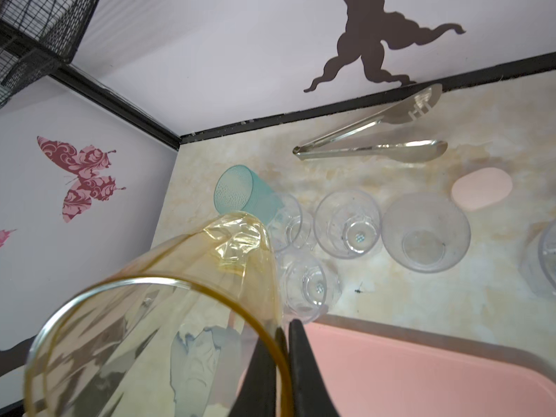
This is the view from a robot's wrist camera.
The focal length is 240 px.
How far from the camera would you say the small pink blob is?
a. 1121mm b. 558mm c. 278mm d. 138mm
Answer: c. 278mm
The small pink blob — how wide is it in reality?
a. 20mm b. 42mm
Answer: b. 42mm
